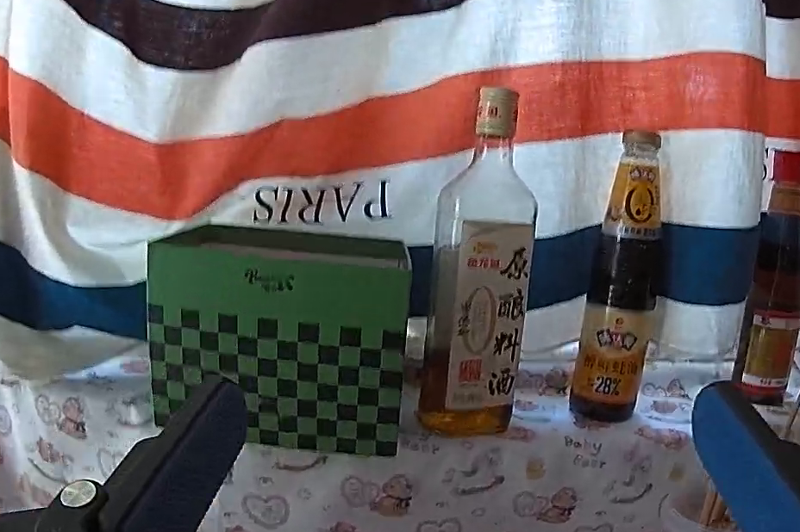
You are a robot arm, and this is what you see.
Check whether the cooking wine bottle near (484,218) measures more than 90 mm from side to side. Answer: no
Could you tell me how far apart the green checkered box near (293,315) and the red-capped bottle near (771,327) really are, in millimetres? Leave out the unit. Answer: 430
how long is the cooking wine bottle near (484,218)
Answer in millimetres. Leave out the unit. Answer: 260
